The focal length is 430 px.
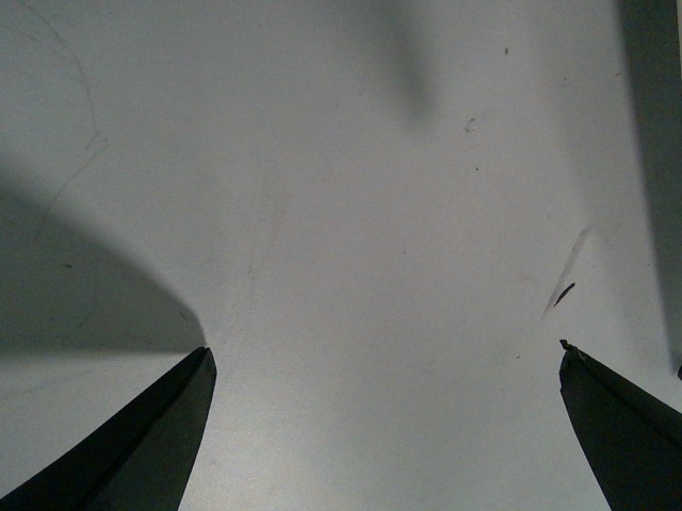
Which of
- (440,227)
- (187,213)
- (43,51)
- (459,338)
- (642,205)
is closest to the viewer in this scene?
(43,51)

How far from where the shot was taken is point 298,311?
11.5cm

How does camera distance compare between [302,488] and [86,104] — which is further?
[302,488]

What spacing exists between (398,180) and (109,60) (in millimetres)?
73

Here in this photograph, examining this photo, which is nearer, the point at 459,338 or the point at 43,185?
the point at 43,185

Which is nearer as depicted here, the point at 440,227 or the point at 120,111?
the point at 120,111

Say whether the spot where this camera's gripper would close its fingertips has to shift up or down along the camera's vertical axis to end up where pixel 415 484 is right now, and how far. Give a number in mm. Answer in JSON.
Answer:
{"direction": "down", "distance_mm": 71}

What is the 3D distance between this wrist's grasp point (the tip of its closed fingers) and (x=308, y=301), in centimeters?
2.5

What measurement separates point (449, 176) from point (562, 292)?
9.5cm

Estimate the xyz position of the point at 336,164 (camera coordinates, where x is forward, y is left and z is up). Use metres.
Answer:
(0.107, 0.001, 0.025)

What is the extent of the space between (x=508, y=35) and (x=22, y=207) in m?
0.129

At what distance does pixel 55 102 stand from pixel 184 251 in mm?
36

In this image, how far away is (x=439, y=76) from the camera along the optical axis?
11.5cm

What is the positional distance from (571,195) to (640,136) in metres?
0.046

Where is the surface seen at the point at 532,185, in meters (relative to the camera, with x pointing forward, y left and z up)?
(0.151, -0.068, 0.027)

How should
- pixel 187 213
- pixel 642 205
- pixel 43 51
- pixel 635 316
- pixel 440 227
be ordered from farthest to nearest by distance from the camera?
pixel 635 316 > pixel 642 205 > pixel 440 227 > pixel 187 213 > pixel 43 51

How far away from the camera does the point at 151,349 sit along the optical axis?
9.8 centimetres

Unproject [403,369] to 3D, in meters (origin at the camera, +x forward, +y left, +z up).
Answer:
(0.146, -0.022, -0.037)

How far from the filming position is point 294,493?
0.450 ft

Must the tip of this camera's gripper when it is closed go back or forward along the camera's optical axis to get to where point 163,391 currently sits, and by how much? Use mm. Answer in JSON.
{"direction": "back", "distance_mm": 23}

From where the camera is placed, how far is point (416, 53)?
4.29 inches

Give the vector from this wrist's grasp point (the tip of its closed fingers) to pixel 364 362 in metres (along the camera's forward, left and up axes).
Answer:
(0.033, 0.001, -0.011)

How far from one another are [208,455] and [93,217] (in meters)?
0.070

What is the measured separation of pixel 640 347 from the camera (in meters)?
0.259

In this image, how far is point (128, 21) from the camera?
2.99 inches

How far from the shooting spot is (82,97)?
0.076 metres

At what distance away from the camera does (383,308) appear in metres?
0.131
